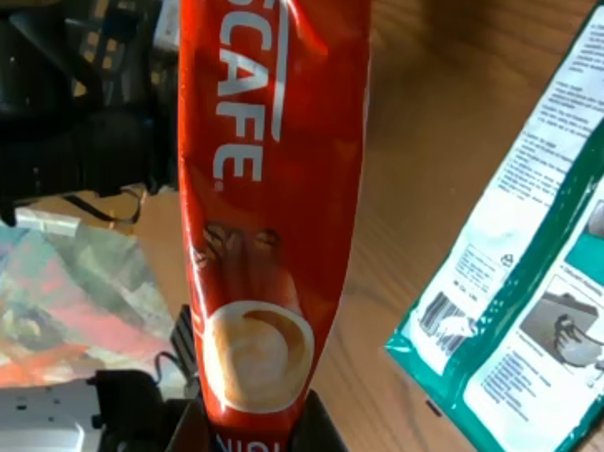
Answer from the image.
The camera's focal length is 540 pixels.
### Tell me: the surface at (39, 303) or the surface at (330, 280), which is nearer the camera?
Looking at the surface at (39, 303) and the surface at (330, 280), what sits nearer the lens is the surface at (330, 280).

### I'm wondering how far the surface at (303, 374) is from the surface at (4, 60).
From the surface at (4, 60) to the surface at (303, 374) it is 274 millimetres.

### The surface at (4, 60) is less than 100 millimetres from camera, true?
No

